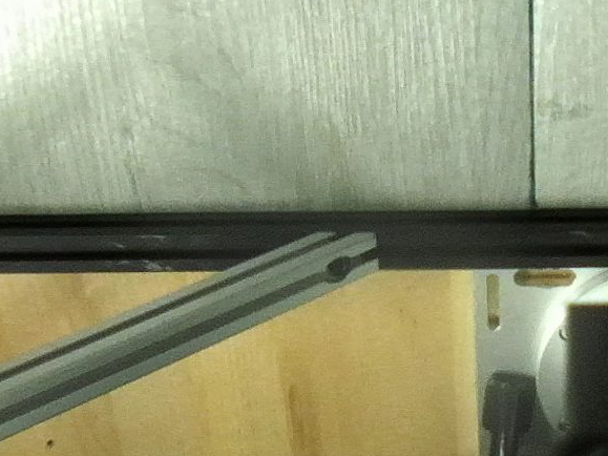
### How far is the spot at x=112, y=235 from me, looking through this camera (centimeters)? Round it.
From the lens, the spot at x=112, y=235 is about 53 centimeters away.

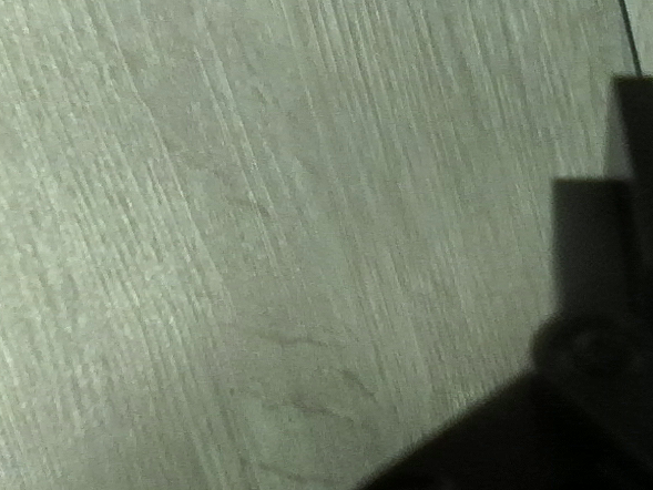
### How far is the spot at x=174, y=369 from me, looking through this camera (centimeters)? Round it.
From the lens, the spot at x=174, y=369 is about 44 centimeters away.

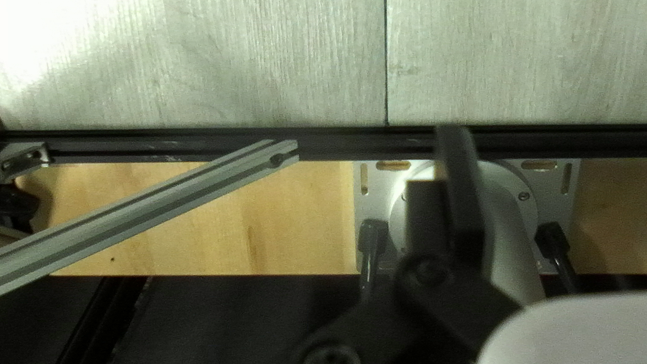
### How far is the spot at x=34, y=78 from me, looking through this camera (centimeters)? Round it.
From the lens, the spot at x=34, y=78 is about 51 centimeters away.

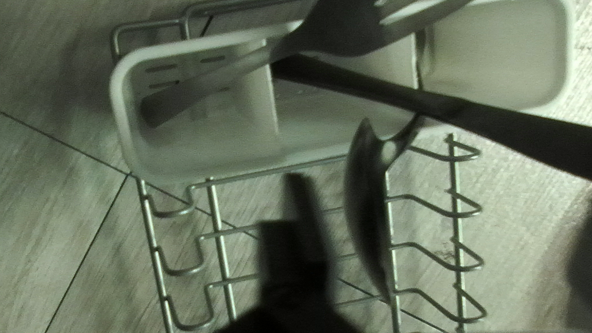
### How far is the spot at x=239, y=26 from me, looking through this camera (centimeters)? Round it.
From the lens, the spot at x=239, y=26 is about 29 centimeters away.

